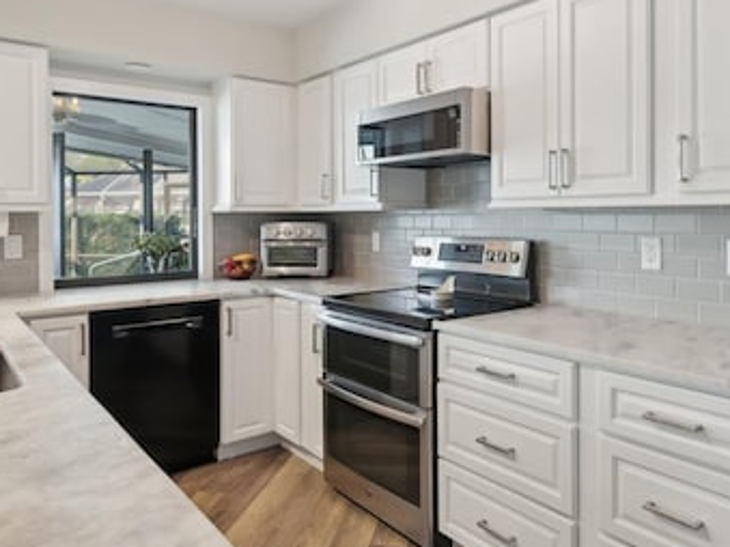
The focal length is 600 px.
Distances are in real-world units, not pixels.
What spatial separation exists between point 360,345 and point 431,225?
2.87ft

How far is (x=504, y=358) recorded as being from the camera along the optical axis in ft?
6.55

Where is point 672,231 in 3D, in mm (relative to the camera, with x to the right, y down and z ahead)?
(1127, -159, 2106)

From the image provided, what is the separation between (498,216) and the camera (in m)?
2.76

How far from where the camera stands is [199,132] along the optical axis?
12.2 feet

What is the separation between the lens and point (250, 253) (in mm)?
3904

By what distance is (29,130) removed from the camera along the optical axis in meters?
2.88

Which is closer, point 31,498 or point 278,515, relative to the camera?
point 31,498

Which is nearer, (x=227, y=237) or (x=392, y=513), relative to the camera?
(x=392, y=513)

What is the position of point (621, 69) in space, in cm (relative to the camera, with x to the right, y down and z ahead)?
(86, -68, 189)

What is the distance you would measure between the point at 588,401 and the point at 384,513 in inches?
45.2

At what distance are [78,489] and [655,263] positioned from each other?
6.47ft

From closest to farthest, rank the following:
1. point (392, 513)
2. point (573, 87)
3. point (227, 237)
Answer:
point (573, 87)
point (392, 513)
point (227, 237)

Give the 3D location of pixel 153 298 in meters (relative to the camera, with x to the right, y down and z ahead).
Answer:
(-1.00, 0.10, 2.97)

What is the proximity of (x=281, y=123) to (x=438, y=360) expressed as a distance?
6.47 feet

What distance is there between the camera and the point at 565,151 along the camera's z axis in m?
2.09

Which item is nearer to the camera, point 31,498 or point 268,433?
point 31,498

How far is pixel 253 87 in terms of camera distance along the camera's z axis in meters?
3.46

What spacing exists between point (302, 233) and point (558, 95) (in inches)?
74.3

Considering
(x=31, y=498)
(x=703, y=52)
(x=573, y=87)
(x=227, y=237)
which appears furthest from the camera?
(x=227, y=237)

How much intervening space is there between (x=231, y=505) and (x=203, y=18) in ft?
8.14

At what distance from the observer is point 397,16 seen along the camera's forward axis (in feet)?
8.90

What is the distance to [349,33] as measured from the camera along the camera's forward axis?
10.0ft
